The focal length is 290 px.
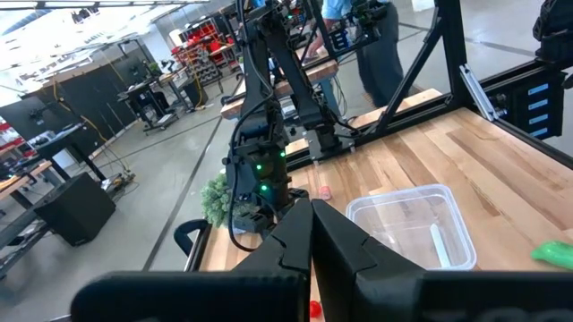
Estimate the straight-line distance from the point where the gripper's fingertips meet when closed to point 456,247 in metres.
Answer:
0.423

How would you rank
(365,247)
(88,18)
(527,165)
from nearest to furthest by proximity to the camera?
(365,247) → (527,165) → (88,18)

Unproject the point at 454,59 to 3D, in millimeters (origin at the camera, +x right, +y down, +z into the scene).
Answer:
(391, -245, 677)

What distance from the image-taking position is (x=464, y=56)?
26.41 inches

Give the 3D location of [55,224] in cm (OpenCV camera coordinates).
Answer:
(-212.9, 56.4, 262.3)

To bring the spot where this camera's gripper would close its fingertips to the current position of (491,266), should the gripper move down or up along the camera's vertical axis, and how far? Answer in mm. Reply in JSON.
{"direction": "down", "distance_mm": 122}

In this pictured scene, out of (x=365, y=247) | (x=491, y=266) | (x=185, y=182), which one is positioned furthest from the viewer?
(x=185, y=182)

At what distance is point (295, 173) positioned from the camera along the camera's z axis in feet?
2.596

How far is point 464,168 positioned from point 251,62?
0.450 meters

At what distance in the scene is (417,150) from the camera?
2.189 feet

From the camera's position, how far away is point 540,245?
391mm

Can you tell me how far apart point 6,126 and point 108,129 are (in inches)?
49.95

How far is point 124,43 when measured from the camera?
4.734 meters

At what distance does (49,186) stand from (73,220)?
111.1 cm

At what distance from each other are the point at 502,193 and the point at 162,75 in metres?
5.194

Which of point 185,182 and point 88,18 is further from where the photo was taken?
point 88,18

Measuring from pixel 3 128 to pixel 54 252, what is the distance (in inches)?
63.26

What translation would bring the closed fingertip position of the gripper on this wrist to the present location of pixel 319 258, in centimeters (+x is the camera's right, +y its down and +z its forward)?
(-0.1, 0.9, -2.3)

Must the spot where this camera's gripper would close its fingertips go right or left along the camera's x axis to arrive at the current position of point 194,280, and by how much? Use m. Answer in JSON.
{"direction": "left", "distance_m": 0.021}

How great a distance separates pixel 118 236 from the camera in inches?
99.93

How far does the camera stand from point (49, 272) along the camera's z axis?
2.482 m

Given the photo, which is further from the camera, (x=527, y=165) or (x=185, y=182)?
(x=185, y=182)

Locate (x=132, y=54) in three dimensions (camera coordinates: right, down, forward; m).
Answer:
(-2.643, -1.848, 4.853)

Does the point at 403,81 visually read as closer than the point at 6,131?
Yes

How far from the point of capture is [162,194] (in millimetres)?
2881

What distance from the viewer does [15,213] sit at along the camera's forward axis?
3098 millimetres

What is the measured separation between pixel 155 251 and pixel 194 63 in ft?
12.612
